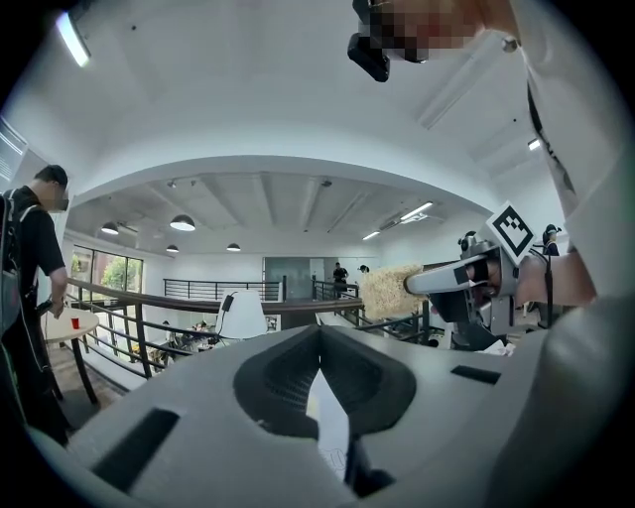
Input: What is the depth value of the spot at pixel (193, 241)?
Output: About 500.5 centimetres
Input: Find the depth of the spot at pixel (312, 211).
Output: About 502.2 centimetres
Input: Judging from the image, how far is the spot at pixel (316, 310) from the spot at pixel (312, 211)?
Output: About 440.3 centimetres
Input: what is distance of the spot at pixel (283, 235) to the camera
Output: About 607.4 centimetres
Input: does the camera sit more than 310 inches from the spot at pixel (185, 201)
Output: No
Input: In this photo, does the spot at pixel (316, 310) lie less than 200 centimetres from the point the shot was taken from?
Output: Yes
